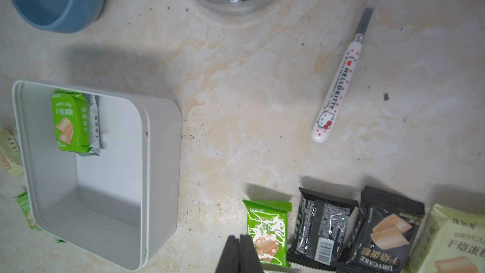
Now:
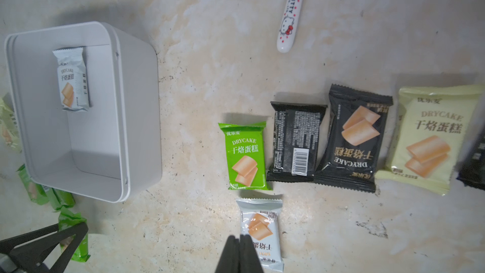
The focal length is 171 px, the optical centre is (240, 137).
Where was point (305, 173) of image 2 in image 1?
[328, 263]
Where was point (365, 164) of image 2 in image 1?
[390, 268]
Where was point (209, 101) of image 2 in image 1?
[231, 168]
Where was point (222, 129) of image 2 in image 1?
[244, 202]
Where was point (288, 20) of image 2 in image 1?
[327, 115]
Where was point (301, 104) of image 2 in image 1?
[332, 198]
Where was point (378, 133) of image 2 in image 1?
[407, 242]
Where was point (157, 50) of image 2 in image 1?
[178, 107]
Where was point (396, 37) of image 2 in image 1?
[437, 149]
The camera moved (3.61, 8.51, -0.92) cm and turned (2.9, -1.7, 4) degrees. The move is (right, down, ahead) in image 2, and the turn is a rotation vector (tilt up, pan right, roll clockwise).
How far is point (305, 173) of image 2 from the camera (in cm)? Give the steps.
Same point in image 1: (328, 263)
Lens distortion: small, but non-square pixels can throw off triangulation
Estimated depth ~ 17.0 cm
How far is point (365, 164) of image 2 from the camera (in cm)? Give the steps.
Same point in image 1: (390, 268)
Lens distortion: small, but non-square pixels can throw off triangulation
Estimated depth ~ 15.4 cm
